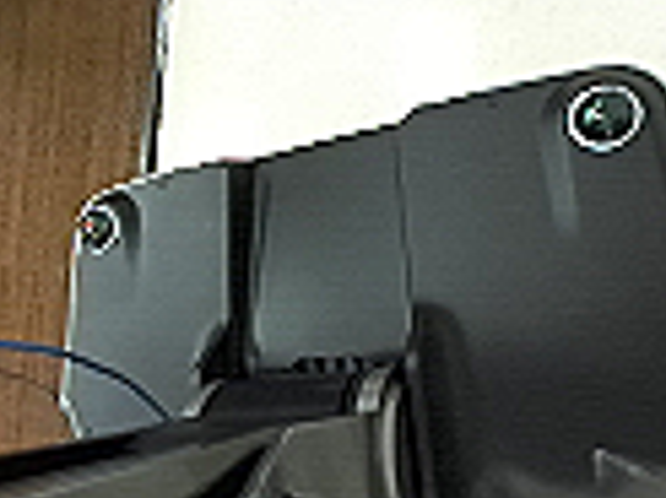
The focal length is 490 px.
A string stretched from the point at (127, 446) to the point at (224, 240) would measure 0.297 meters.
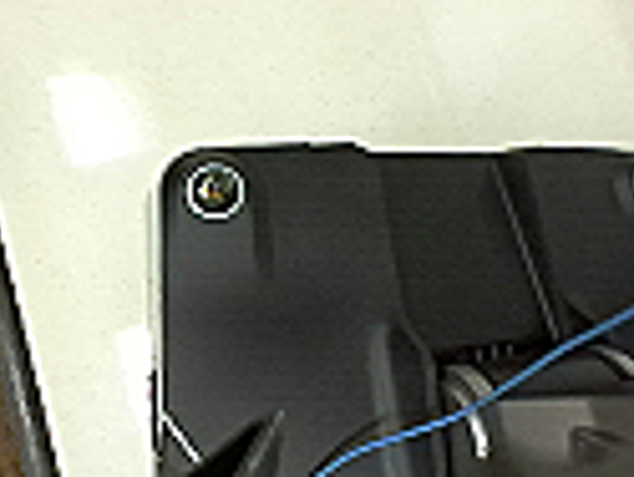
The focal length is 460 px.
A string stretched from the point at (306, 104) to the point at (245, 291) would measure 0.492 meters.
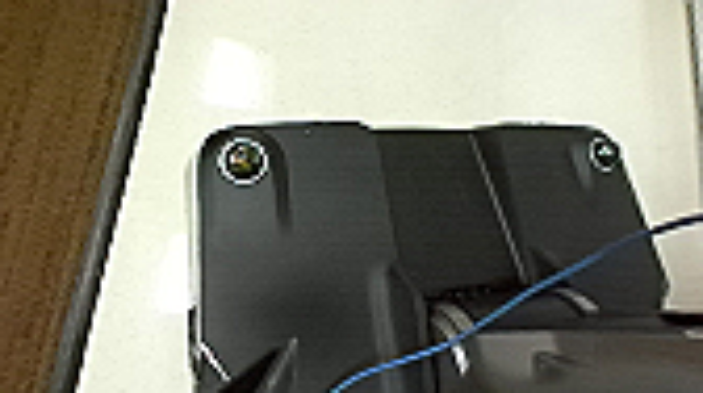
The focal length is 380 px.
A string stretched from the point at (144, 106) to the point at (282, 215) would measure 0.446 meters.
